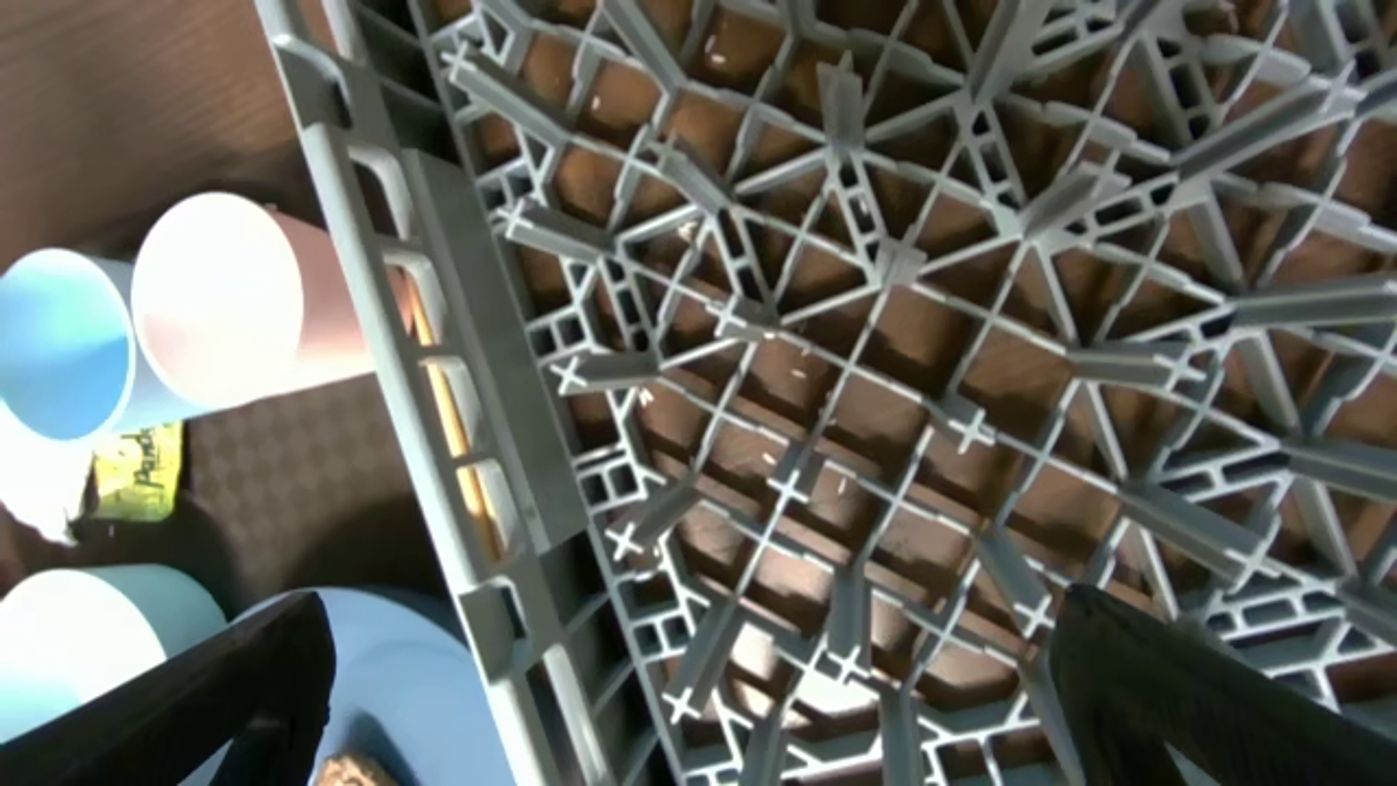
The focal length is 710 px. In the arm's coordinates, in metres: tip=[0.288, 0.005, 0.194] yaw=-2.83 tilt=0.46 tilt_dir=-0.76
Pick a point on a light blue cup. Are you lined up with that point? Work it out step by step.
Light blue cup: pixel (84, 389)
Going straight down, the gripper lands at: (793, 487)
Gap right in the image ≈ -0.300 m
Gap up in the image ≈ 0.027 m
Image right, in the arm's axes = (cos(yaw), sin(yaw)) = (cos(-2.83), sin(-2.83)) = (-0.952, -0.307)
Image up, in the arm's axes = (-sin(yaw), cos(yaw)) = (0.307, -0.952)
Move = gap right · image right + gap up · image up = -0.300 · (-0.952, -0.307) + 0.027 · (0.307, -0.952) = (0.294, 0.066) m
Target = tip + move = (0.288, 0.005) + (0.294, 0.066) = (0.582, 0.071) m
Distance to move = √(0.294² + 0.066²) = 0.301 m
Lined up (within 0.02 m)? 0.301 ≥ 0.02, so no
